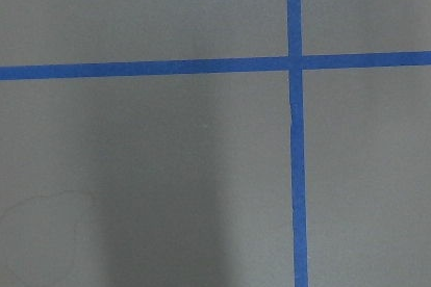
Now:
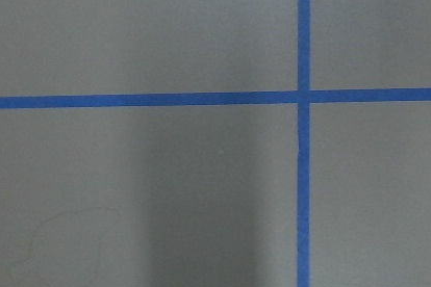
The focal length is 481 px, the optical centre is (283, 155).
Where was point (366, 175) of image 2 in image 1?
[365, 147]
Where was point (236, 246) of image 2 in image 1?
[226, 229]
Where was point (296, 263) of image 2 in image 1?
[291, 244]
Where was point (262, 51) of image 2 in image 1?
[248, 12]
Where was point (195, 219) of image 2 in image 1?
[179, 201]
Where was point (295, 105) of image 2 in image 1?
[286, 72]
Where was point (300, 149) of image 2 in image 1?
[293, 120]
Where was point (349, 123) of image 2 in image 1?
[345, 91]
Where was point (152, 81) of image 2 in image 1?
[124, 48]
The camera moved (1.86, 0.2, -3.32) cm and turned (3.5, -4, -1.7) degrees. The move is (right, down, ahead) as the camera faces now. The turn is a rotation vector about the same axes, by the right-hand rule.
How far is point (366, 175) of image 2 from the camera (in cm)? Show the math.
Match in image 1: (365, 147)
Lens distortion: small
Corrected for the turn = (365, 147) rotated by (-3.5, 4, 1.7) degrees = (400, 179)
Disparity in x = 400 - 366 = 34 px
Pixels from centre = 400 - 283 = 117 px
Depth = (focal length * move right - pixels from centre * move ahead) / disparity = (481 * 1.86 - 117 * (-3.32)) / 34 = (894.66 - (-388.44)) / 34 = 1283.1 / 34 = 37.7 cm
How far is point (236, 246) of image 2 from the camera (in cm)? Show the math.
Match in image 1: (226, 229)
Lens distortion: small
Corrected for the turn = (226, 229) rotated by (-3.5, 4, 1.7) degrees = (257, 258)
Disparity in x = 257 - 236 = 21 px
Pixels from centre = 257 - 283 = -26 px
Depth = (focal length * move right - pixels from centre * move ahead) / disparity = (481 * 1.86 - (-26) * (-3.32)) / 21 = (894.66 - 86.32) / 21 = 808.34 / 21 = 38.5 cm
